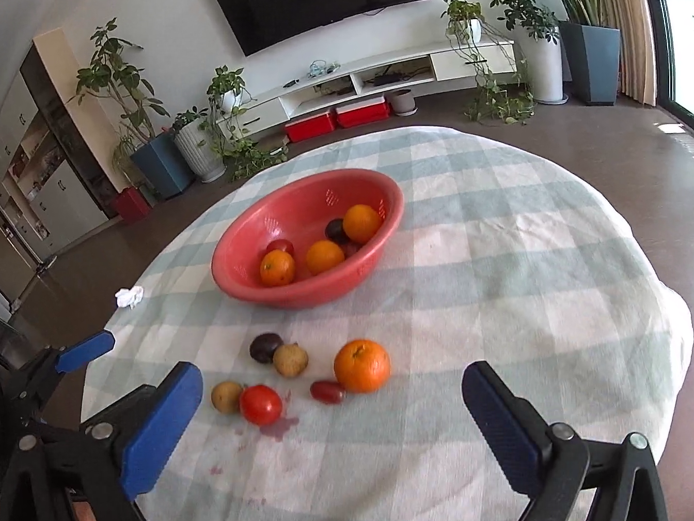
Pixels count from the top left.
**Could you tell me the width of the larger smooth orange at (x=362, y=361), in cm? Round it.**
4

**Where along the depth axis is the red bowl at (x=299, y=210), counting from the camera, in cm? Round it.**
37

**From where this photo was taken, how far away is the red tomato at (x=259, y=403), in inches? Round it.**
8

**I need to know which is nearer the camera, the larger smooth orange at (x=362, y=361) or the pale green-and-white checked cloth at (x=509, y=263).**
larger smooth orange

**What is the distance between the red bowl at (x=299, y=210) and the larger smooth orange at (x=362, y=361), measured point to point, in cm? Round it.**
23

